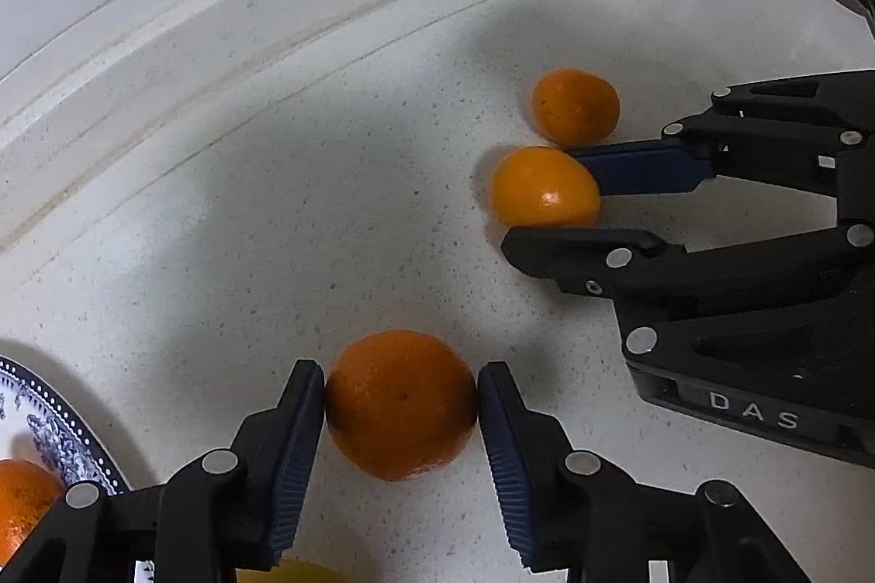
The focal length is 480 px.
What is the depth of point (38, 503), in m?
0.099
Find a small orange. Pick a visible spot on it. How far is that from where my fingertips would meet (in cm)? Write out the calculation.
Where the fingertips would meet: pixel (400, 376), depth ≈ 13.1 cm
Small orange: pixel (403, 403), depth ≈ 10.8 cm
Ahead = object depth - fingertip depth = 10.8 - 13.1 = -2.3 cm
Right of the fingertips ≈ 0.1 cm
Down from the fingertips ≈ 0.1 cm
Distance = sqrt(ahead^2 + right^2 + down^2) = sqrt((-2.3)^2 + 0.1^2 + 0.1^2) = 2.3 cm
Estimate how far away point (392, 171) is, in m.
0.177
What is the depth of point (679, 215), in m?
0.167
